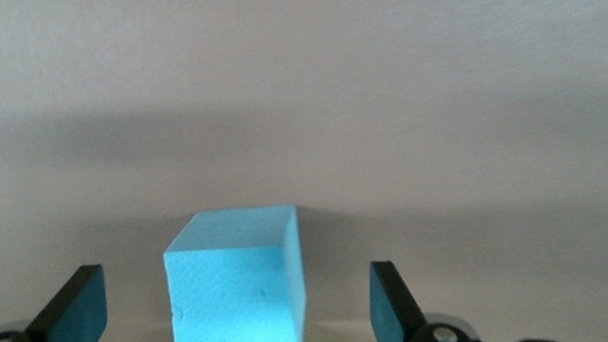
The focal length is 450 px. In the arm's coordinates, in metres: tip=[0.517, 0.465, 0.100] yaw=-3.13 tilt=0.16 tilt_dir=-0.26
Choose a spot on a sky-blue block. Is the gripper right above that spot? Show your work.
Sky-blue block: at (233, 265)
Going straight down, the gripper lands at: (274, 192)
Gap right in the picture ≈ -0.012 m
Gap up in the picture ≈ -0.018 m
Picture right, in the arm's axes = (cos(yaw), sin(yaw)) = (cos(-3.13), sin(-3.13)) = (-1.000, -0.012)
Picture up, in the arm's axes = (-sin(yaw), cos(yaw)) = (0.012, -1.000)
Move = gap right × picture right + gap up × picture up = -0.012 × (-1.000, -0.012) + (-0.018) × (0.012, -1.000) = (0.012, 0.018) m
New position = tip + move = (0.517, 0.465) + (0.012, 0.018) = (0.529, 0.483) m
Length of the move = √(0.012² + 0.018²) = 0.022 m
Lined up (within 0.02 m)? 0.022 ≥ 0.02, so no
